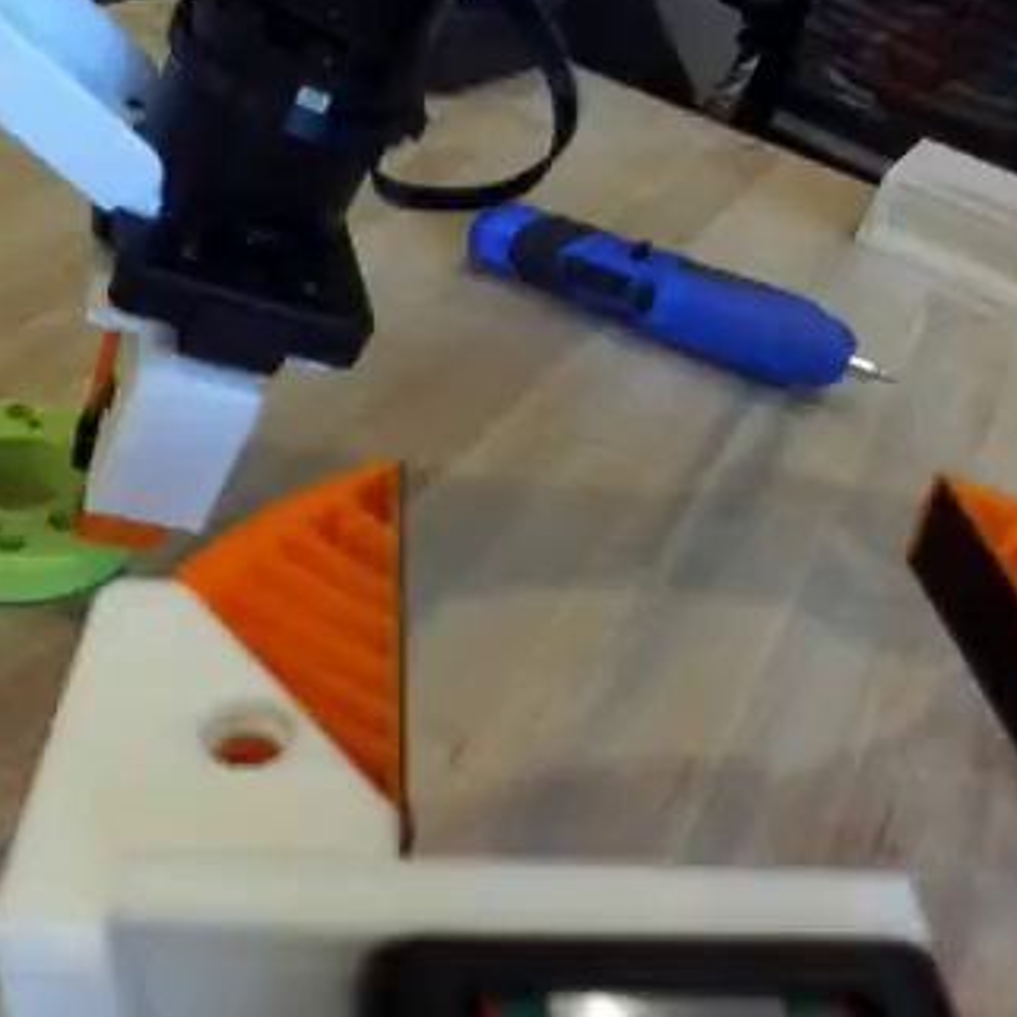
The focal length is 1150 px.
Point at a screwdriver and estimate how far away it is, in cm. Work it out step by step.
Pixel: (704, 308)
Endpoints: (665, 344), (696, 264)
Span in the image = √((696 − 665)² + (344 − 264)²) = 86 px
True span ≈ 4.4 cm
Distance = focal length × true span / span in the image = 1150 × 4.4 / 86 = 58.8 cm
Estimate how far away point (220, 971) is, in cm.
9.1
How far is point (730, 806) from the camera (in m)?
0.38
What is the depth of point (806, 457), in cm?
56.3
